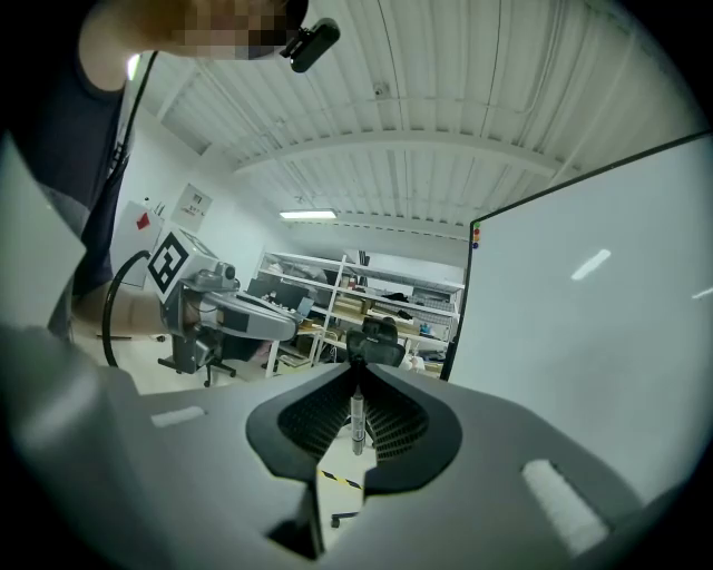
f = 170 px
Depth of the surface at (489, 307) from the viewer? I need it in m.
0.52 m

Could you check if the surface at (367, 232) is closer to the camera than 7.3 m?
yep

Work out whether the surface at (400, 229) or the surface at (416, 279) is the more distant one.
the surface at (400, 229)

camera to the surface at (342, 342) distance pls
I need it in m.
2.38 m

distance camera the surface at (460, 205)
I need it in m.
1.99 m

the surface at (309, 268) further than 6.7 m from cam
nope

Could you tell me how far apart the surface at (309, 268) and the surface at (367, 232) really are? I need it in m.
1.77 m

